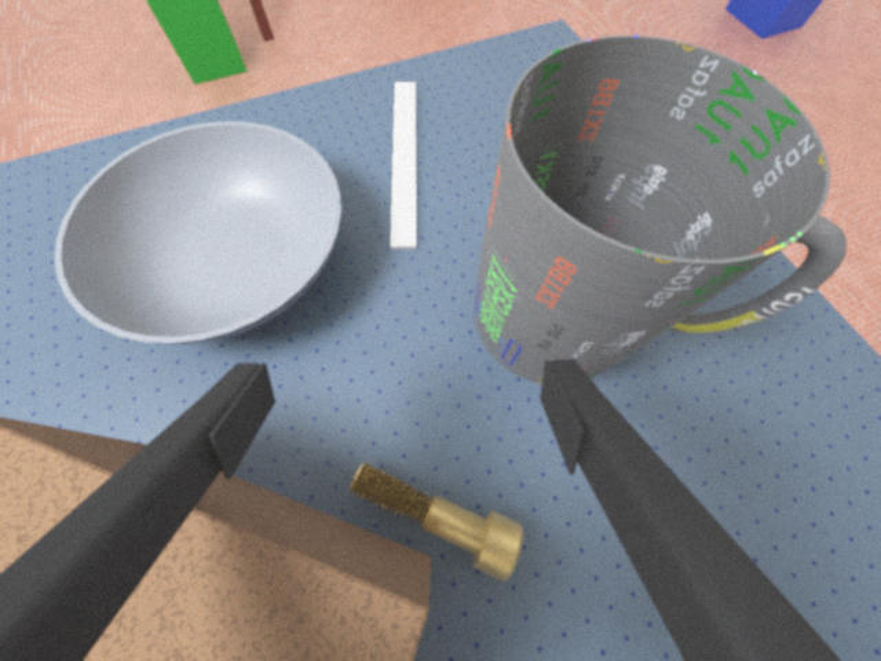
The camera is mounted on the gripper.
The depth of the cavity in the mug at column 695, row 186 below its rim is 126 mm.
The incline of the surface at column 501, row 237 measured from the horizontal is 90 degrees.
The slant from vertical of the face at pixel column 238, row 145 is 29 degrees.
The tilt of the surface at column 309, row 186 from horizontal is 51 degrees.
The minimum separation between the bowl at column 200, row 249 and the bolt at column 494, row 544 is 87 mm.
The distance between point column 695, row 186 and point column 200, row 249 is 279 mm.
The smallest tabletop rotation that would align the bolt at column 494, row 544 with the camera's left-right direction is 24 degrees.
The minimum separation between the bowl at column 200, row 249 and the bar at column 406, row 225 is 38 mm.
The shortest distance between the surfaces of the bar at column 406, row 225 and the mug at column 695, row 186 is 49 mm.
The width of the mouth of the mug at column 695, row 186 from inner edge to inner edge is 96 mm.
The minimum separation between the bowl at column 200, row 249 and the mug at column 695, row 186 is 80 mm.
